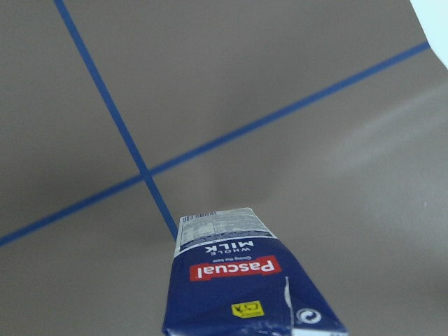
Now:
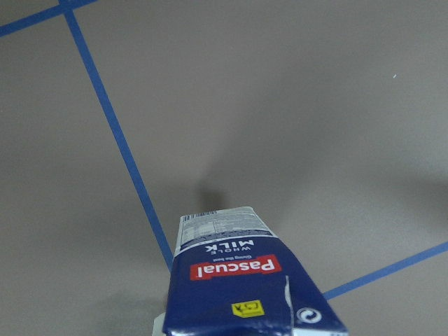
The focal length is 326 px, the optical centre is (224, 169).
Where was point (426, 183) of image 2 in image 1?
out of view
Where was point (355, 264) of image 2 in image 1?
out of view
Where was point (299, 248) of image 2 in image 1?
out of view
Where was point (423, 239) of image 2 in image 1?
out of view
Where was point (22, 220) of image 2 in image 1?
out of view
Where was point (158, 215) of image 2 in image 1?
out of view
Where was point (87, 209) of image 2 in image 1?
out of view
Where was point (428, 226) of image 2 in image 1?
out of view
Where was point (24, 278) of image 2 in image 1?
out of view
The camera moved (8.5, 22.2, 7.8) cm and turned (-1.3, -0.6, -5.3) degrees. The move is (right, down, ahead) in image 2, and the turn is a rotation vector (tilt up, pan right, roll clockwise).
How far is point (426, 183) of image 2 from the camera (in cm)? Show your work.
Same point in image 1: out of view, so can't triangulate
Depth by eye ≈ 37.0 cm
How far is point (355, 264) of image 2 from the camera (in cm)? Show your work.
Same point in image 1: out of view, so can't triangulate
Depth by eye ≈ 37.3 cm
